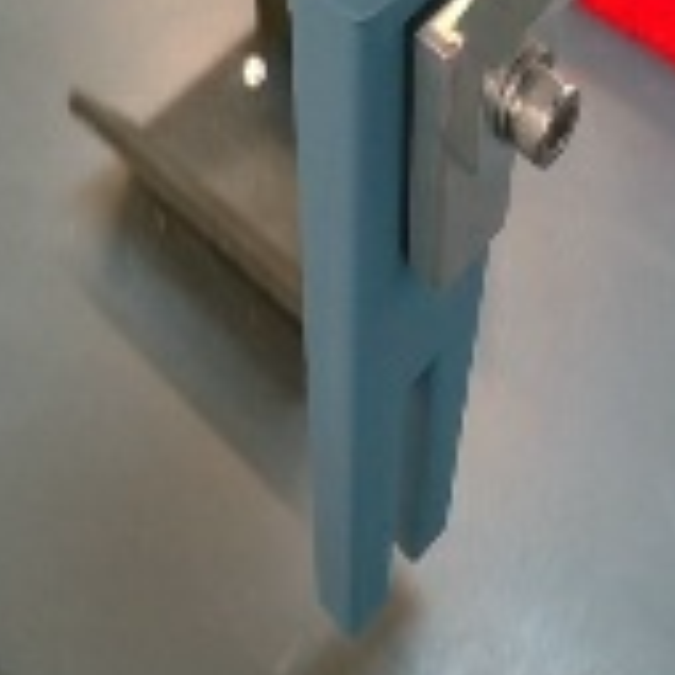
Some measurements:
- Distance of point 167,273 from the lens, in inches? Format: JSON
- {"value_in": 12.6}
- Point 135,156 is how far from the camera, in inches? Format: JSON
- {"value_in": 11.8}
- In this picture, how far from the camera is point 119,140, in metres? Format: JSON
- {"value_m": 0.303}
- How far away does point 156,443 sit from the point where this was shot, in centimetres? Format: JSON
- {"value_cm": 28.3}
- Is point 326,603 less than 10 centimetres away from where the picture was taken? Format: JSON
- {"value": false}
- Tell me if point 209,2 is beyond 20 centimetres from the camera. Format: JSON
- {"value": true}
